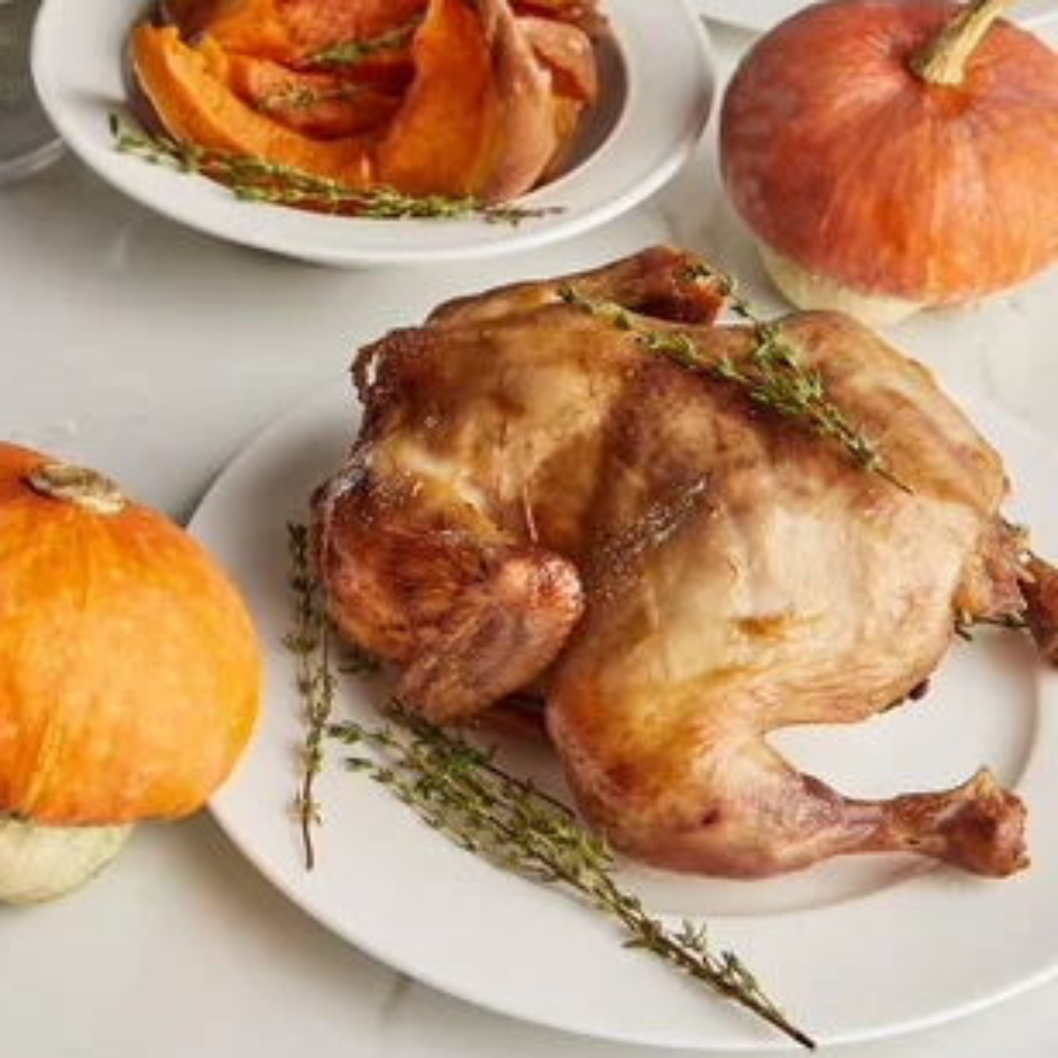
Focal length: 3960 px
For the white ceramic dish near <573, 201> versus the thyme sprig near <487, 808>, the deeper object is the white ceramic dish.
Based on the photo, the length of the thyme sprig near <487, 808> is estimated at 154 millimeters.
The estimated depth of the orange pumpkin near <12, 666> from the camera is 865 millimeters.
